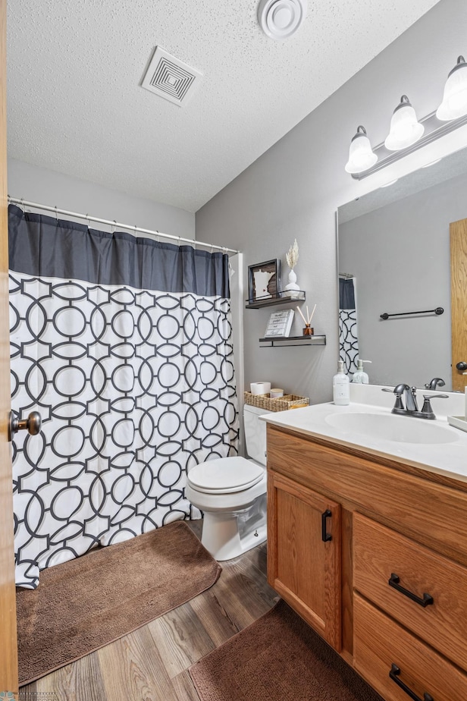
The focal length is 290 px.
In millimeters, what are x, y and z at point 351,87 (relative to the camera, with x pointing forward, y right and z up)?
(1441, 586, 1305)

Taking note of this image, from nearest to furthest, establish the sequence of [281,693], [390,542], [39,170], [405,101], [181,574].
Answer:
1. [390,542]
2. [281,693]
3. [405,101]
4. [181,574]
5. [39,170]

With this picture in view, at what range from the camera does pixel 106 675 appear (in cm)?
103

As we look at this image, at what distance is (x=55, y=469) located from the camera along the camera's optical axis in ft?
5.12

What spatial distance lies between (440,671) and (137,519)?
1.55 m

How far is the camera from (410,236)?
1.25 m

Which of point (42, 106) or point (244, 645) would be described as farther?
point (42, 106)

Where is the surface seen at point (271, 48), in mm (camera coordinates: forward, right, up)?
(1289, 168, 1342)

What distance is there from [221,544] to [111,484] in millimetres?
703

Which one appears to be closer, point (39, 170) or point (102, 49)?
point (102, 49)

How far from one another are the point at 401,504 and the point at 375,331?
0.82 meters

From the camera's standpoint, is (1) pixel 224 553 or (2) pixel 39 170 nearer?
(1) pixel 224 553

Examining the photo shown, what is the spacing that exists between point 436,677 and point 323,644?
0.53 metres

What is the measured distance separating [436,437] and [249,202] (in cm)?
184

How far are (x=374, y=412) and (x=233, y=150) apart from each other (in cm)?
182

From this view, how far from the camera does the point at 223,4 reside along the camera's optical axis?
3.67 feet

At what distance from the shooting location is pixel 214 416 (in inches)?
82.6

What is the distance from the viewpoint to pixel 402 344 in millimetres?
1294

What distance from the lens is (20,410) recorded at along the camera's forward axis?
4.80 feet

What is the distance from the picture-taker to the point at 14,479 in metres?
1.46

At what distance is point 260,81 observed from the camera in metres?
1.44

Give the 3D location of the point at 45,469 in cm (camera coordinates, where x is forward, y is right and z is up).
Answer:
(154, -97, -61)

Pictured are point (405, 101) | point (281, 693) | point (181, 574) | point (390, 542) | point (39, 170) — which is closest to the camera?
point (390, 542)
